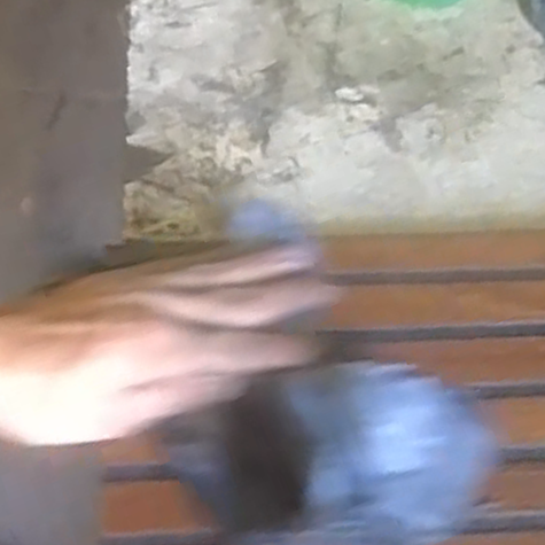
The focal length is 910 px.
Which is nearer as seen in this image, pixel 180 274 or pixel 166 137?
pixel 180 274

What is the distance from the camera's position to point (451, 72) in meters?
0.560

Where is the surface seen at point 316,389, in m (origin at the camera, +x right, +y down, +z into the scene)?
(0.020, 0.054, 0.424)

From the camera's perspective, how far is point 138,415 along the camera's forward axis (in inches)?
16.39

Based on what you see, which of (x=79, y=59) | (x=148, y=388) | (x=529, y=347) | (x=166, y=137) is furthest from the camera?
(x=79, y=59)

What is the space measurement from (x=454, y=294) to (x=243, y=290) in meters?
0.116

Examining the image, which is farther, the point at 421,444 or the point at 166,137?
the point at 166,137

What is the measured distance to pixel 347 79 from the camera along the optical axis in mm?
555

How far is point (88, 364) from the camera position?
391 mm

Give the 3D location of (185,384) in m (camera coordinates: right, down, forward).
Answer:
(-0.040, 0.052, 0.419)

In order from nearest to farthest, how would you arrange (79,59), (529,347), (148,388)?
(148,388) < (529,347) < (79,59)

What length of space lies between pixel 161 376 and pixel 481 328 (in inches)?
6.81

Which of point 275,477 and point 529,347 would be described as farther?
point 529,347

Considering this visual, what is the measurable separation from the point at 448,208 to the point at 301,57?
0.436ft

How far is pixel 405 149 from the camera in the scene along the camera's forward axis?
1.757 ft

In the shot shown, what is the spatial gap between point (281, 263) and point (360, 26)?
7.65 inches

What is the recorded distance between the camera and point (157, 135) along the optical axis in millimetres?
531

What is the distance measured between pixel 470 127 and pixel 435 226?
7.4 cm

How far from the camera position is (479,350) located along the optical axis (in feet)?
1.543

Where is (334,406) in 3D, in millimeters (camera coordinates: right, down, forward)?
(28, 61, 417)

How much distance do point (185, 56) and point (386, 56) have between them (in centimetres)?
12.5

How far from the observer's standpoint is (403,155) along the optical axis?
535 mm

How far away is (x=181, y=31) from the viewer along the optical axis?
56.4 cm
